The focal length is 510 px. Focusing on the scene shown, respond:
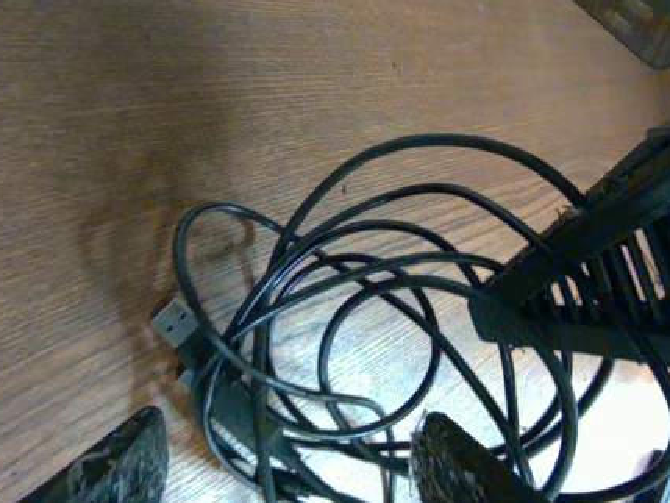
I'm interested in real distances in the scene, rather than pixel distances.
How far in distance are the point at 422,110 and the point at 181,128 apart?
15.8 cm

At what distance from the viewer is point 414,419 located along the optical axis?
0.267 m

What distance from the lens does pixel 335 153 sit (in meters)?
0.239

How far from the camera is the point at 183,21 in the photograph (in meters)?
0.186

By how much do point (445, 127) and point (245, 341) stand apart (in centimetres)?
19.1

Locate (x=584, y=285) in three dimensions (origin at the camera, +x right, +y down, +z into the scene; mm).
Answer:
(71, 10, 149)

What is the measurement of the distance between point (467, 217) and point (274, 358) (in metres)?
0.170

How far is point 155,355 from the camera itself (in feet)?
0.549

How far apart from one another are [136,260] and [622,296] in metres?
0.148

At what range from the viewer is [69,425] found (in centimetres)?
14.6

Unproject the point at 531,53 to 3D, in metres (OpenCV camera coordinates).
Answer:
(0.155, -0.156, 0.412)

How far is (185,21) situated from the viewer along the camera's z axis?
0.610 feet

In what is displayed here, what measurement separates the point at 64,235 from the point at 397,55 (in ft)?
0.665

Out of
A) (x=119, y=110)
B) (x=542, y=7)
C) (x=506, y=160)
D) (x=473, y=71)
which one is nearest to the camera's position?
(x=119, y=110)

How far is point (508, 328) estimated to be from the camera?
0.531 feet

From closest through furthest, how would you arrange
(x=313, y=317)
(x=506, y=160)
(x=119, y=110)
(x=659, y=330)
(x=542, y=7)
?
(x=659, y=330) → (x=119, y=110) → (x=313, y=317) → (x=506, y=160) → (x=542, y=7)

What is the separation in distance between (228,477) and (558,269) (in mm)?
134

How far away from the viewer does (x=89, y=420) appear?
0.494 ft

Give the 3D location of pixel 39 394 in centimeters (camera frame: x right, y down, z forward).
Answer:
(-8.6, 4.2, 14.1)

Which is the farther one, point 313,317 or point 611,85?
point 611,85

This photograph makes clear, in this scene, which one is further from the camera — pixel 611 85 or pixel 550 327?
pixel 611 85

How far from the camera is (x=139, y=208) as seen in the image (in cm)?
16.8

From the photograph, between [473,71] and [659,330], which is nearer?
[659,330]
